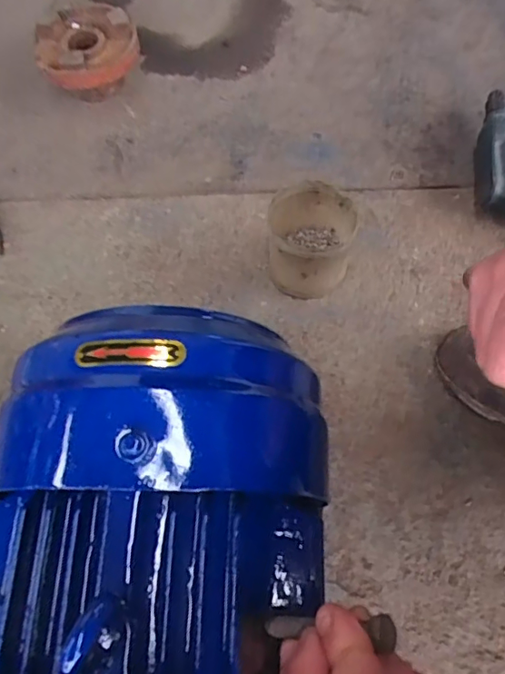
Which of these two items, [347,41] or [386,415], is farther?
[347,41]

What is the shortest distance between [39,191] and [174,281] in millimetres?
267

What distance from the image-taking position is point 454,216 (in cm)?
74.6

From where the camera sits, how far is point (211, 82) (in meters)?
0.870

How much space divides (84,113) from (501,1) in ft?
2.493

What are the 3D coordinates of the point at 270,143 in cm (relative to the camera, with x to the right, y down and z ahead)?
(2.7, -29.4, 81.1)

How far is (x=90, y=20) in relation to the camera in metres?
0.835

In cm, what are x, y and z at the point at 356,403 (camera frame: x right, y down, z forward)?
(12.4, 8.0, 63.1)

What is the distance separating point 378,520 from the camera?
22.49 inches

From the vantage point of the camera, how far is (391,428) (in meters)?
0.611

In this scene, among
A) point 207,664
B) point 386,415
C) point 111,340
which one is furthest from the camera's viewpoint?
point 386,415

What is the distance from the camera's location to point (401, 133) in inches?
31.88

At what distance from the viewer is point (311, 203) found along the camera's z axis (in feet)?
2.246

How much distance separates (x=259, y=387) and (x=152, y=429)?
0.061m

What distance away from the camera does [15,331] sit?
692 millimetres

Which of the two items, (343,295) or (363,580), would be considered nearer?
(363,580)

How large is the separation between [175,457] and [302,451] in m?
0.081

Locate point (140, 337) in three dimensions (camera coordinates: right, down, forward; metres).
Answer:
(-0.060, 0.000, 0.283)

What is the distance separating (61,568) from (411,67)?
887mm

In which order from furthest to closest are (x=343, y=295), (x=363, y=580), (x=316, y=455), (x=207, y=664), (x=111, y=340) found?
(x=343, y=295), (x=363, y=580), (x=316, y=455), (x=111, y=340), (x=207, y=664)

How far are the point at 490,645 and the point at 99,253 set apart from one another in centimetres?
65.0

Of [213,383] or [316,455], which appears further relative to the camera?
[316,455]

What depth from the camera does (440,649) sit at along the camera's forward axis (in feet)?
1.698
